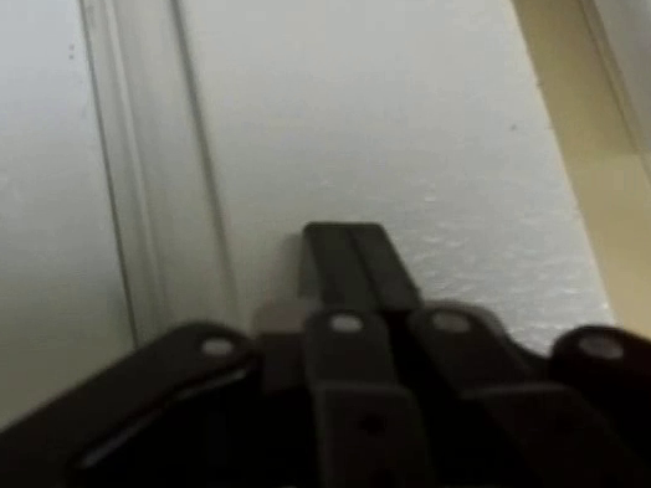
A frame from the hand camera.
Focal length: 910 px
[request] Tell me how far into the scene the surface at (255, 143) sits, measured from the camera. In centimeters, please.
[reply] Depth: 17.6 centimeters.
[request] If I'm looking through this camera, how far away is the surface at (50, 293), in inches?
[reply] It's about 7.2 inches away.
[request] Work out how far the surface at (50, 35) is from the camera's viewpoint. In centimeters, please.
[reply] The depth is 19.7 centimeters.
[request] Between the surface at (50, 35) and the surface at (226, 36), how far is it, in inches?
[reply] I get 1.8 inches.
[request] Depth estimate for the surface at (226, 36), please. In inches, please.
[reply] It's about 7.1 inches away.
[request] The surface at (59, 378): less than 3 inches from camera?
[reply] Nope
